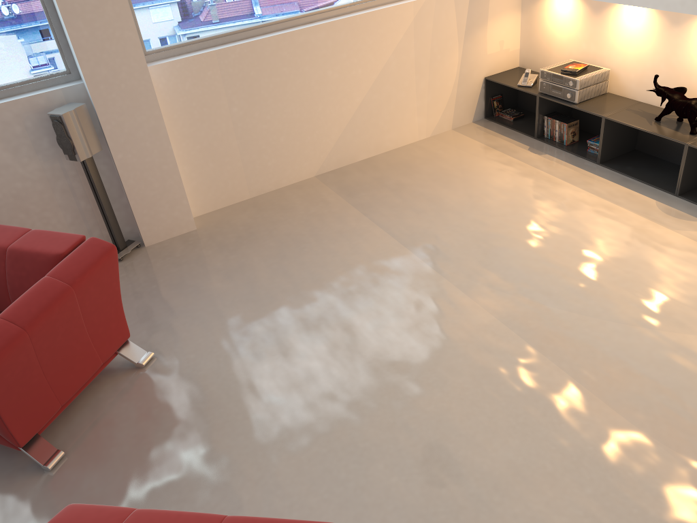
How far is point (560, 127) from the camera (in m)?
5.113
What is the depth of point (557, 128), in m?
5.136
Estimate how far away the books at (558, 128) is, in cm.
514.0
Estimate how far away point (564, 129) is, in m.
5.079
